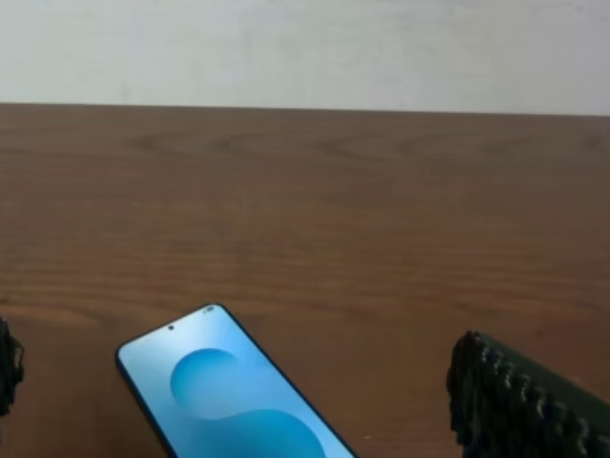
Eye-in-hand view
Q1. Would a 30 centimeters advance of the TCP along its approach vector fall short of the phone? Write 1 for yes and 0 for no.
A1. 0

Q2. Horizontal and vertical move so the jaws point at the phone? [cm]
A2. 0 left, 15 down

